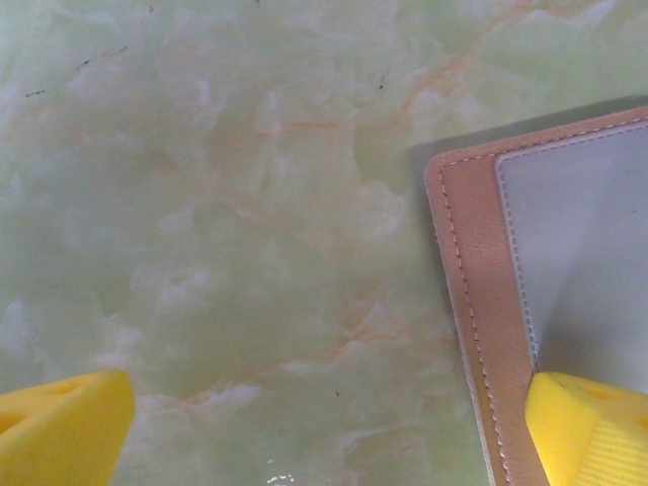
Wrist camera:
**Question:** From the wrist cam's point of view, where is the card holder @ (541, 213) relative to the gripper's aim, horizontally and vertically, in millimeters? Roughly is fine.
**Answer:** right by 53 mm, up by 31 mm

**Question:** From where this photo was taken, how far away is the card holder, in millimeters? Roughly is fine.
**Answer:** about 99 mm

